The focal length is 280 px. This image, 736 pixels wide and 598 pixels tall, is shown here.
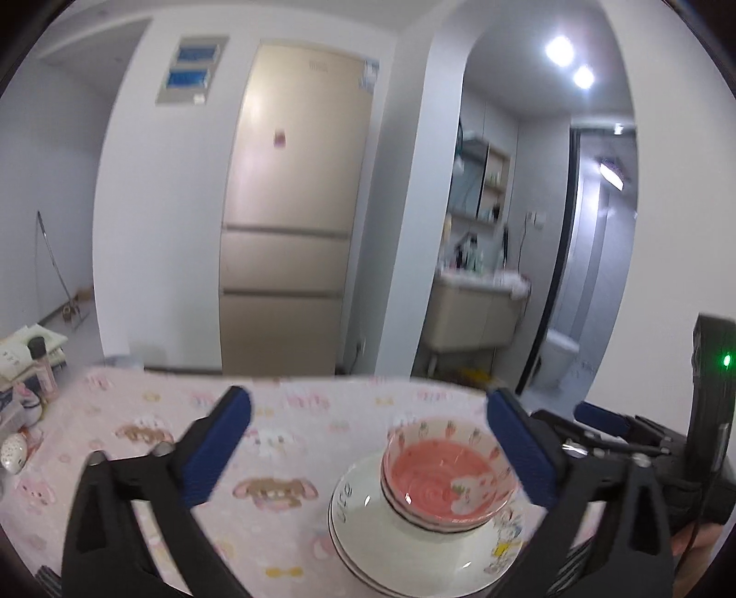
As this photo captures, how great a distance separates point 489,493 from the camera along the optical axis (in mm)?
206

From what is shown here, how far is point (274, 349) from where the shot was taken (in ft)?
3.756

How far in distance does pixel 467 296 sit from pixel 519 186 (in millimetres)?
1208

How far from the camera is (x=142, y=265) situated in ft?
4.000

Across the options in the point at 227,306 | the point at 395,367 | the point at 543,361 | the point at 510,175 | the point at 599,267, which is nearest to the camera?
the point at 227,306

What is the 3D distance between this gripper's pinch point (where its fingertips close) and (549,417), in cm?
12.9

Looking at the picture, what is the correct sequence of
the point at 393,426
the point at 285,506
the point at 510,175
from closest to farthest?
1. the point at 285,506
2. the point at 393,426
3. the point at 510,175

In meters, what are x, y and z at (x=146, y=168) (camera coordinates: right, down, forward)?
(-1.196, -0.759, 1.051)

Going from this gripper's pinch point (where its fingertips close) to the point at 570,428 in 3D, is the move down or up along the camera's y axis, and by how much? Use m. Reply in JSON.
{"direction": "down", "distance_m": 0.042}

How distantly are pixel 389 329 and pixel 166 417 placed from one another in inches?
46.82

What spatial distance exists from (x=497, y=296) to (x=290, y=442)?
161.8cm

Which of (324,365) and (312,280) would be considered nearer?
(312,280)

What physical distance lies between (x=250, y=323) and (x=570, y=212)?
212.1cm

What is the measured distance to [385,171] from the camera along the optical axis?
142.9 centimetres

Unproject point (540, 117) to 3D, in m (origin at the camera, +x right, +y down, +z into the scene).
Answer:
(1.425, -1.555, 1.586)

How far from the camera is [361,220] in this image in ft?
5.431

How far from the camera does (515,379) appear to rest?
6.455 ft

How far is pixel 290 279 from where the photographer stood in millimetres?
1082

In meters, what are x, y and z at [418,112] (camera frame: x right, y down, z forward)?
(0.257, -0.944, 1.121)

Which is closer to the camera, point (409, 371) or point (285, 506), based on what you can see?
point (285, 506)

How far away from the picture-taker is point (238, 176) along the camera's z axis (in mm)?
880

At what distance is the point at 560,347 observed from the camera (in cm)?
197.9

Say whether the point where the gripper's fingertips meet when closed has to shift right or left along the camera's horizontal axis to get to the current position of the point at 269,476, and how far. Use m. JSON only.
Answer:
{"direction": "left", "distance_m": 0.118}

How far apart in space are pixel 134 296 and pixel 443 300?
180.7 cm

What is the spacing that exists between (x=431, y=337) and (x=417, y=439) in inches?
55.03

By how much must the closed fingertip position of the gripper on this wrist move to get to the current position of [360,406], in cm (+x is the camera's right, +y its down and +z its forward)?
(-0.9, 13.8, 33.8)

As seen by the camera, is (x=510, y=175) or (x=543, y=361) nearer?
(x=510, y=175)
